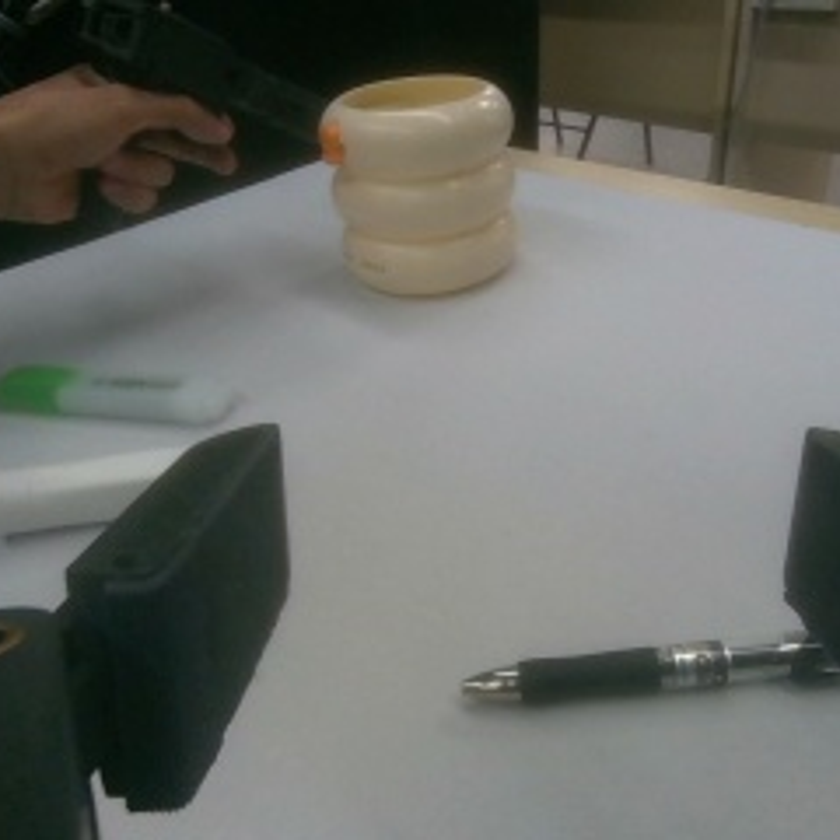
width of the holder?
1) 95 mm
2) 61 mm
3) 149 mm
4) 39 mm
Answer: 1)
Tell me which of the pen and the holder is more distant from the lens.
1) the pen
2) the holder
Answer: 2)
